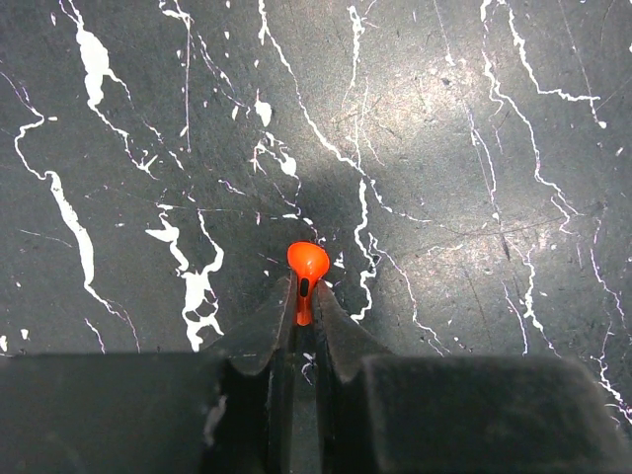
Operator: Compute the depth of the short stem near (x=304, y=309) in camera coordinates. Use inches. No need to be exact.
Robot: 6 inches
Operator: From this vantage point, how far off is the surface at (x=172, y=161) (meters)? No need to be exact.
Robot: 0.15 meters
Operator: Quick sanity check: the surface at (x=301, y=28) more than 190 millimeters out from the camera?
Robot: no
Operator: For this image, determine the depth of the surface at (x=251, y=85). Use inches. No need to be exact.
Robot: 6 inches
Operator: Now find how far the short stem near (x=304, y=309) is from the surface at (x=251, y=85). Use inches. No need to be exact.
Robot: 3 inches
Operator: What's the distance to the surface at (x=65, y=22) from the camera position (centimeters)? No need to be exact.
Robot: 15 centimeters
